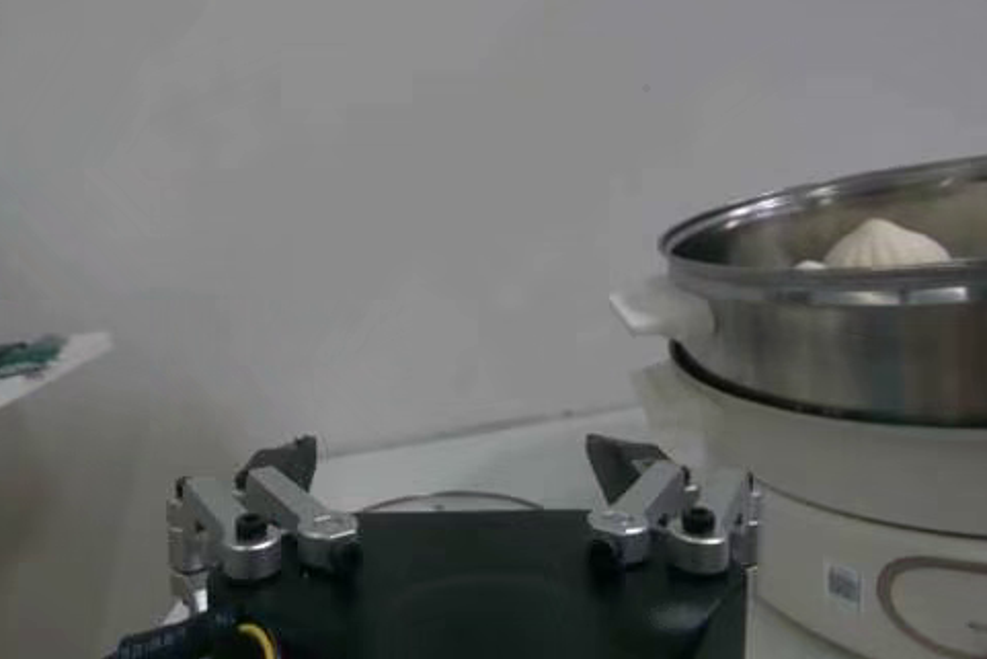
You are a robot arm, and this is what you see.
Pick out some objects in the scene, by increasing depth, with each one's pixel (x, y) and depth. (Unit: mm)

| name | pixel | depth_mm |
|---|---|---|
| white steamed bun | [875, 243] | 443 |
| round plate | [444, 499] | 626 |

